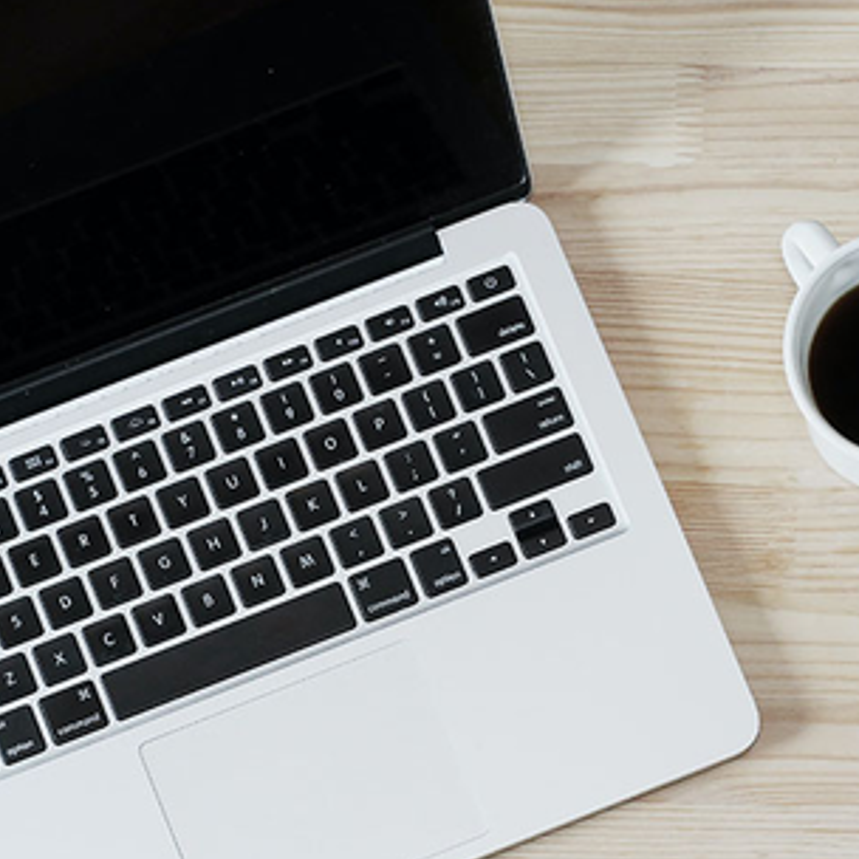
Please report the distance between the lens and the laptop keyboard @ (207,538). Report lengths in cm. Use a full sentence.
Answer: The laptop keyboard @ (207,538) has a depth from the camera of 97.0 centimeters.
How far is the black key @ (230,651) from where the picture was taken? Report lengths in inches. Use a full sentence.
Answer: From where the picture was taken, the black key @ (230,651) is about 38.1 inches away.
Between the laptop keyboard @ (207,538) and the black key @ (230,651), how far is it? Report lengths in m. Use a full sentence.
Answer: As the crow flies, the black key @ (230,651) to the laptop keyboard @ (207,538) is 0.042 meters.
